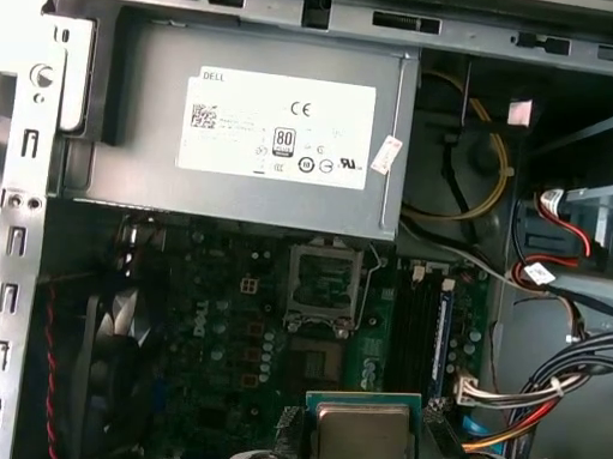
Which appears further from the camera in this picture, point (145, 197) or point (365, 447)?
point (145, 197)

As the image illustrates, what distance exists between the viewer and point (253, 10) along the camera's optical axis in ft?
0.624

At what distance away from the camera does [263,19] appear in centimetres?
19.0

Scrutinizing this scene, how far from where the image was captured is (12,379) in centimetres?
18.6

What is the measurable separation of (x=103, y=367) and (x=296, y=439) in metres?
0.135

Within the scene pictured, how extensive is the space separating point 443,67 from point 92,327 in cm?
19.9

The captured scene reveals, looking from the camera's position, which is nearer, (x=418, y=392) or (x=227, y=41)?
(x=227, y=41)

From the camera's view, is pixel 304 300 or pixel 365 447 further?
pixel 304 300

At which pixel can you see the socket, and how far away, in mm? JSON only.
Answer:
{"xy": [323, 278], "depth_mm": 339}

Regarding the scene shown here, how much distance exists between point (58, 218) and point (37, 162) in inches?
1.03

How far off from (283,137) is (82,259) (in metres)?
0.119

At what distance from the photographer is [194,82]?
200 mm

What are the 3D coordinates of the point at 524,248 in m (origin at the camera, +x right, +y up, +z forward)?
(0.160, -0.014, 0.338)

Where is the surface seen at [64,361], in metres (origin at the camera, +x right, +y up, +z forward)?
(-0.099, -0.054, 0.199)

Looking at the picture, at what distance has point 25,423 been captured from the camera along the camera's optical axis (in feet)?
0.632

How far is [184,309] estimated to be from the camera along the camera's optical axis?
343mm

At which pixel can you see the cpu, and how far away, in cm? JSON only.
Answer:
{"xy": [360, 450], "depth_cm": 14.9}

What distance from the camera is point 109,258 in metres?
0.268

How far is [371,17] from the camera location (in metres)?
0.188
